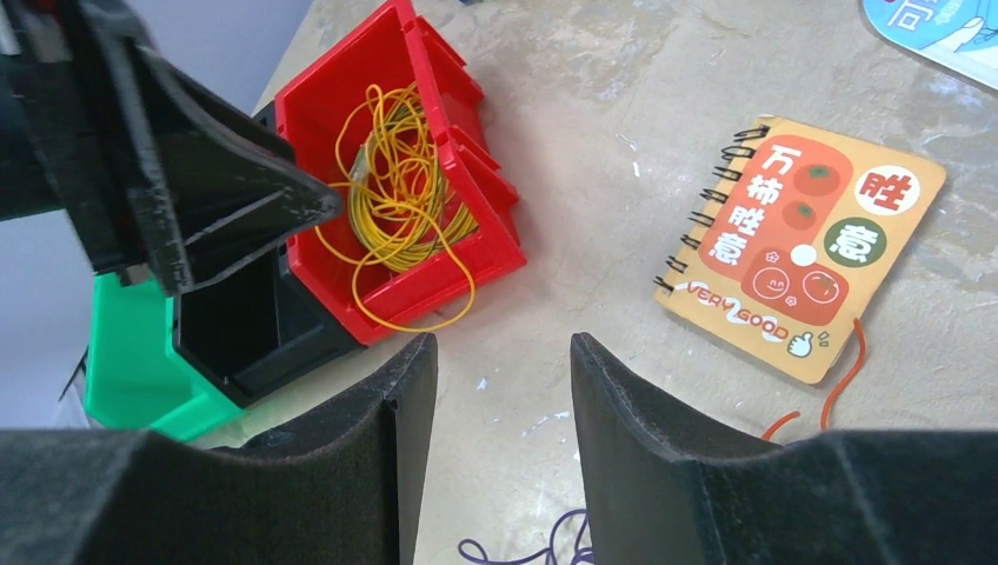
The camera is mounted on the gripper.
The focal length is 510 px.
With the camera turning rightward, would whatever is at the centre of the current view leave the shot earlier or later than the spiral notebook at column 819, row 200?
Earlier.
Would tapping the spiral notebook at column 819, row 200 from the right move it closer to the middle of the image?
Yes.
